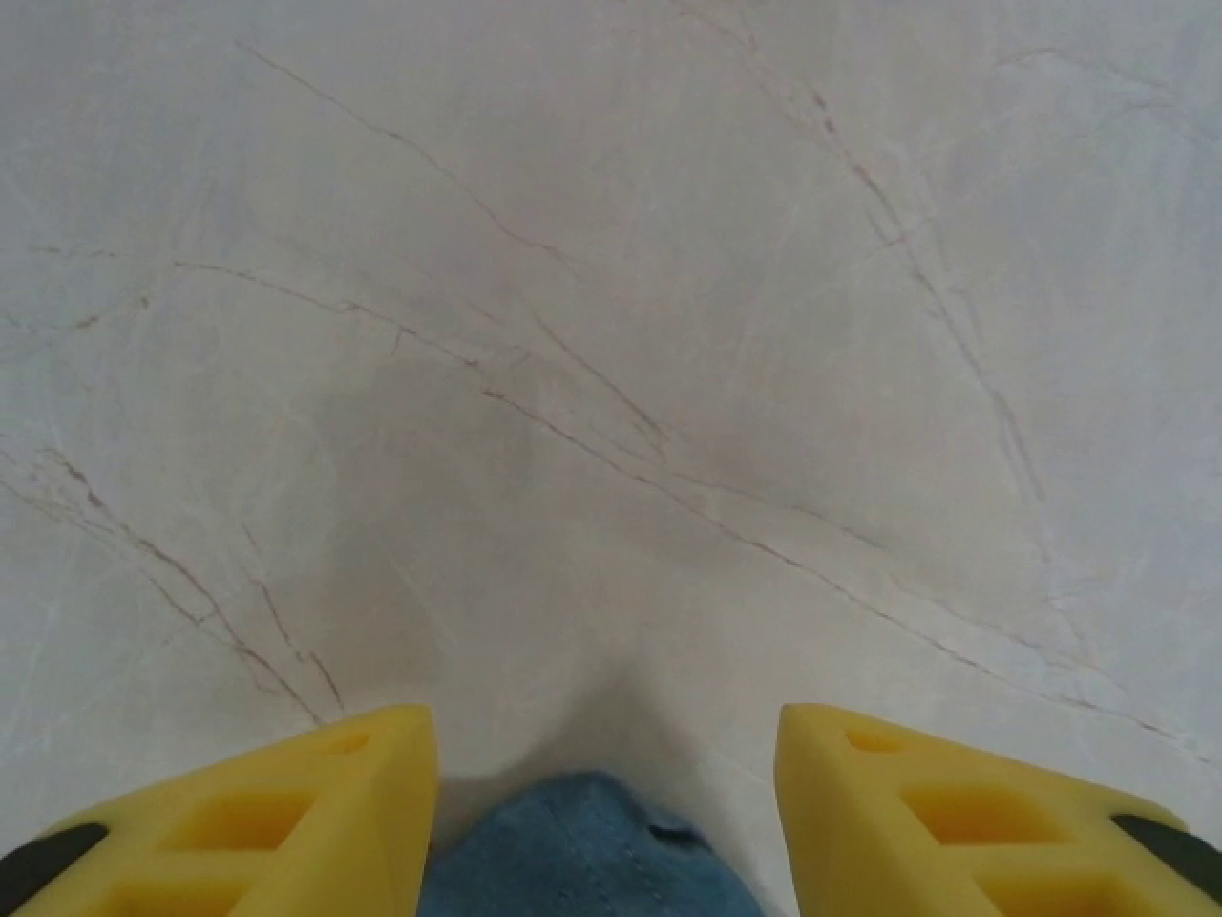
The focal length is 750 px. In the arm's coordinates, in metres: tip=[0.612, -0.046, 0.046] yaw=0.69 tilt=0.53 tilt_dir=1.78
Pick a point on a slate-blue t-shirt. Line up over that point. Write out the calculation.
Slate-blue t-shirt: at (583, 860)
Where the gripper would land: (575, 705)
Error right in the picture ≈ 0.001 m
Error up in the picture ≈ -0.023 m
Picture right, in the arm's axes = (cos(yaw), sin(yaw)) = (cos(0.69), sin(0.69)) = (0.771, 0.637)
Picture up, in the arm's axes = (-sin(yaw), cos(yaw)) = (-0.637, 0.771)
Move = error right × picture right + error up × picture up = 0.001 × (0.771, 0.637) + (-0.023) × (-0.637, 0.771) = (0.015, -0.017) m
New position = tip + move = (0.612, -0.046) + (0.015, -0.017) = (0.627, -0.063) m
Length of the move = √(0.015² + (-0.017)²) = 0.023 m
Lined up before moving (within 0.02 m)? 0.023 ≥ 0.02, so no
